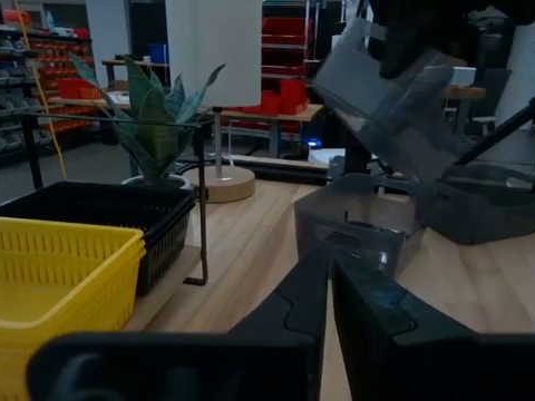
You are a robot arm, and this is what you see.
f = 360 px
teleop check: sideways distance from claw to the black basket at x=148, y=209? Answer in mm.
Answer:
175 millimetres left
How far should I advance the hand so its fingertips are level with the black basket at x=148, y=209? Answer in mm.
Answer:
264 millimetres
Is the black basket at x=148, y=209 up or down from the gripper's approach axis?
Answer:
down
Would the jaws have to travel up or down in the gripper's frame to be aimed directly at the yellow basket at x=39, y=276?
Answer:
down
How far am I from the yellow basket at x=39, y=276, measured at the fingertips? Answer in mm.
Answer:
286 millimetres
